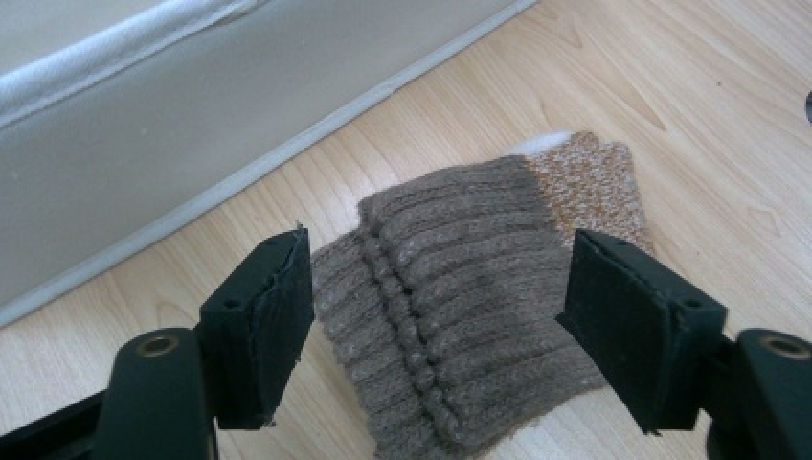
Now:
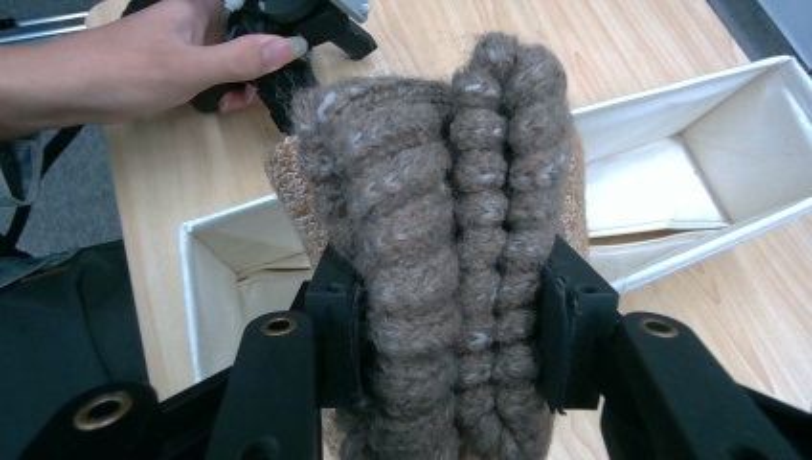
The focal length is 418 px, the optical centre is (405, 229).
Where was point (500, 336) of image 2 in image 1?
moved
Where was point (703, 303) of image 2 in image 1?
[563, 52]
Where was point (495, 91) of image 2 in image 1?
moved
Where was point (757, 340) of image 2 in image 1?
[636, 77]
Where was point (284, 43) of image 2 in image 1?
out of view
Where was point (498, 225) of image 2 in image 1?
moved
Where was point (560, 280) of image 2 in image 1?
on the gripper
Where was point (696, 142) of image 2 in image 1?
out of view
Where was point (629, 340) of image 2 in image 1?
on the gripper
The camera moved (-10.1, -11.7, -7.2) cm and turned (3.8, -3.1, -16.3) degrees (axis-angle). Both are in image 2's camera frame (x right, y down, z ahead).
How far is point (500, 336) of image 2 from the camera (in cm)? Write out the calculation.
Match in image 1: it moved, so can't triangulate
Estimated depth ~ 8.1 cm
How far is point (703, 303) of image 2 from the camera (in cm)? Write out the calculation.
Match in image 1: (563, 52)
Lens distortion: small
With the camera's turn undone = (563, 52) rotated by (-3.8, 3.1, 16.3) degrees = (625, 134)
Shift in y = 134 - 303 = -169 px
Pixels from centre = 134 - 229 = -95 px
Depth = (focal length * move down - pixels from centre * move ahead) / shift = (418 * (-11.7) - (-95) * (-7.2)) / (-169) = (-4890.6 - 684) / (-169) = -5574.6 / (-169) = 33.0 cm
